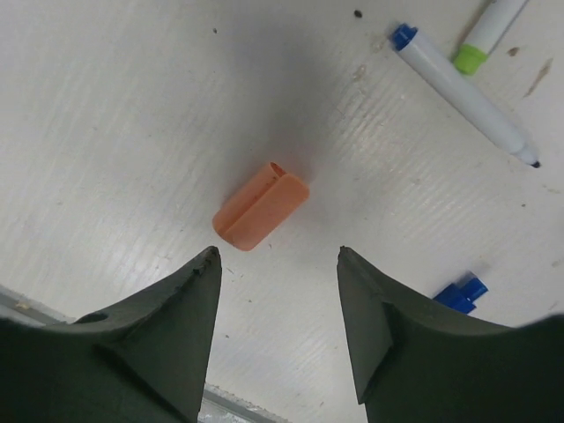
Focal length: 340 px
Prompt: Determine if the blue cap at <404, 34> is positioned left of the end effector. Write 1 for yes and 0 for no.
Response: 0

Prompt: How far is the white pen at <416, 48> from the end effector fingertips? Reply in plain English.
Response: About 3.8 in.

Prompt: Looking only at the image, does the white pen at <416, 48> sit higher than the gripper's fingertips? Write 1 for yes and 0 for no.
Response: 1.

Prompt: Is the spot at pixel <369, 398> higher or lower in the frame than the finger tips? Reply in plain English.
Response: In the frame, the spot at pixel <369, 398> appears lower than the finger tips.

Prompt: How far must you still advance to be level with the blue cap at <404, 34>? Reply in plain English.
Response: The blue cap at <404, 34> is 1.9 in ahead.

